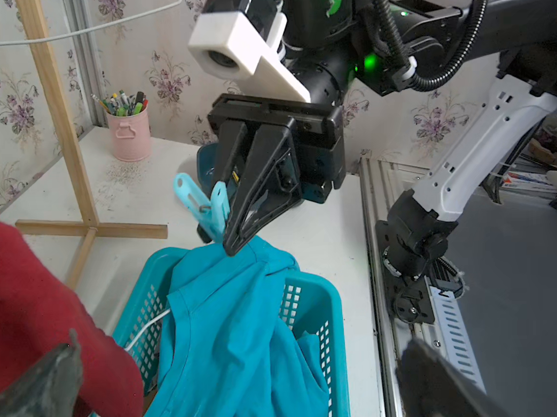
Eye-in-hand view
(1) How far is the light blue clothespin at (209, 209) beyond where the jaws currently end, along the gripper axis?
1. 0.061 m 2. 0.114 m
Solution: 2
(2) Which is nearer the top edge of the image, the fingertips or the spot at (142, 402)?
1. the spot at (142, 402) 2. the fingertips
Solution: 2
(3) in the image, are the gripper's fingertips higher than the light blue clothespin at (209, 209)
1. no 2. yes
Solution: 1
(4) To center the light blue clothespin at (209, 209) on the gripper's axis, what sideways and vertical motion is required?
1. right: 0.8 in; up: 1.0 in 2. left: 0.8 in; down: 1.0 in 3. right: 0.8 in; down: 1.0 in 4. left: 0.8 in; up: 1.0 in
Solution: 2
